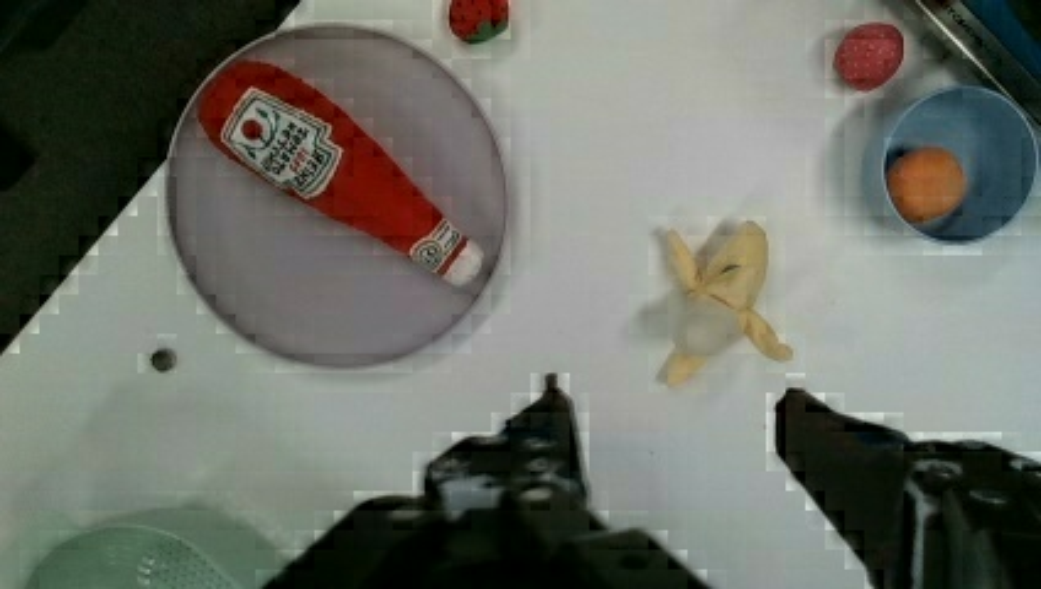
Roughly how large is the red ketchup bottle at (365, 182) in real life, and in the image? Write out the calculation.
Actual size ≈ 21.0 cm
Edges: (211, 83), (482, 257)
Apparent size = √((482 − 211)² + (257 − 83)²) = 322 px
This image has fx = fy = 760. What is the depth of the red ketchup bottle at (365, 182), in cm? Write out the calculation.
Distance from the camera = focal length × actual size / apparent size = 760 × 21.0 / 322 = 49.6 cm
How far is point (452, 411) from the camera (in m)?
0.55
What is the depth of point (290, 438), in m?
0.55
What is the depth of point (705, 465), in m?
0.55
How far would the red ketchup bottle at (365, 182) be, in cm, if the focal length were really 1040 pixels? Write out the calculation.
Distance from the camera = focal length × actual size / apparent size = 1040 × 21.0 / 322 = 67.8 cm
